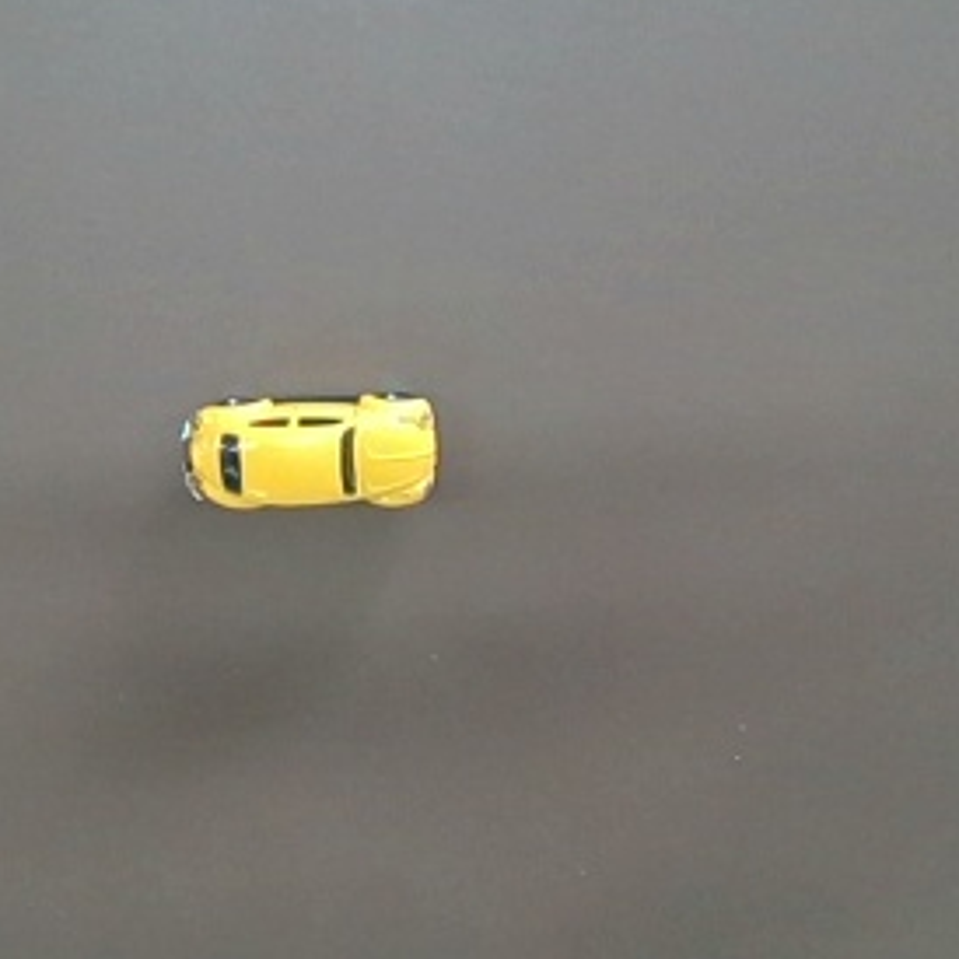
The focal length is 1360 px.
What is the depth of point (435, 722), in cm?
63.5
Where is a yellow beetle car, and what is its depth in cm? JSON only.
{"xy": [306, 449], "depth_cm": 57.2}
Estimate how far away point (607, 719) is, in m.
0.63
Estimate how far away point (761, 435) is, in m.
0.60
